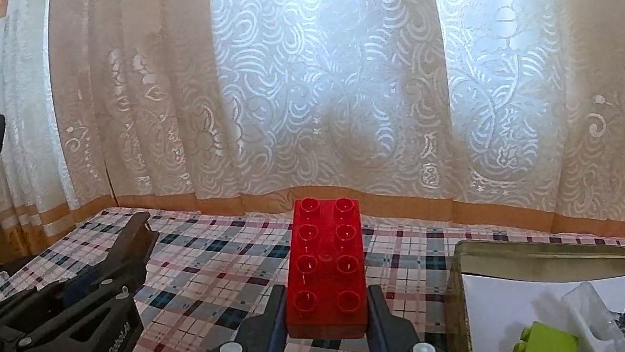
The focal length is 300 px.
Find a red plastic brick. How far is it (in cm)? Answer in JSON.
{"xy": [327, 282], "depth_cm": 11.1}
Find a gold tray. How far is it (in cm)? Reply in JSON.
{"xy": [503, 260], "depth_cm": 22.2}
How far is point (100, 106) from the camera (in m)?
0.38
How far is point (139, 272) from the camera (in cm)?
15.8
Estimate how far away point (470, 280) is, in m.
0.23
